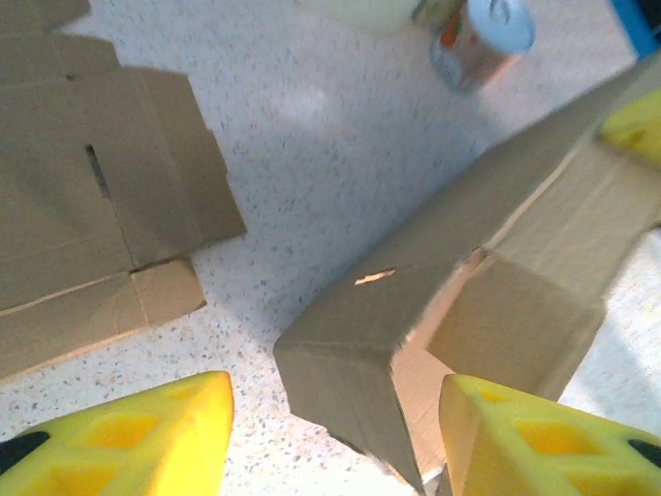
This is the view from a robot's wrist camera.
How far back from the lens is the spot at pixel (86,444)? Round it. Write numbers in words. Six centimetres.
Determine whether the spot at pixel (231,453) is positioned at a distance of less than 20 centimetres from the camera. No.
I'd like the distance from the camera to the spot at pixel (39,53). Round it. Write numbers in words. Twenty-seven centimetres.
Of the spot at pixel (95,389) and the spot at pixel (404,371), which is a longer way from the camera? The spot at pixel (95,389).
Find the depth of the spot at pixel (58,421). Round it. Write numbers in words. Seven centimetres.
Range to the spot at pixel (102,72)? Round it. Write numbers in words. Twenty-eight centimetres.
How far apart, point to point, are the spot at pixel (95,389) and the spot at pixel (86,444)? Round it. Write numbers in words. Twenty-one centimetres.
